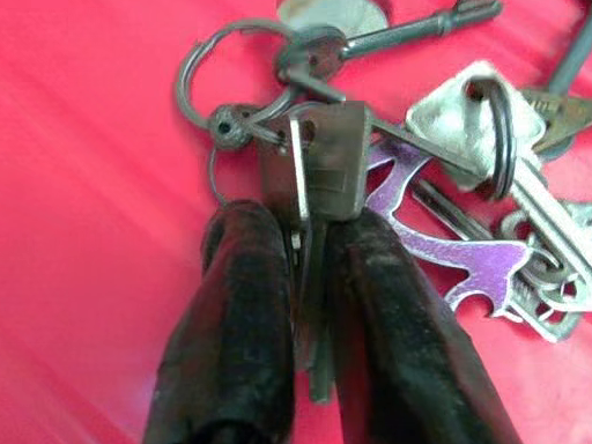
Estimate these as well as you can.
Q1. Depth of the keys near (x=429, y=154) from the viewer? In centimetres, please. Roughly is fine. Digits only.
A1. 10

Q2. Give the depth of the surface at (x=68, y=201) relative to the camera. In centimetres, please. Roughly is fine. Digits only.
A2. 11

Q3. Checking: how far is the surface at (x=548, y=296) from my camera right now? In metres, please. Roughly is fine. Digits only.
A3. 0.10

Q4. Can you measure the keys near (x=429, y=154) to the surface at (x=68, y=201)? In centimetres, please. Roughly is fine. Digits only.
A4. 9

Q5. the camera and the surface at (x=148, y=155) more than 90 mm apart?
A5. Yes.

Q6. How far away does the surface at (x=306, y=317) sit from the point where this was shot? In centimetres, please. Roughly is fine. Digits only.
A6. 9

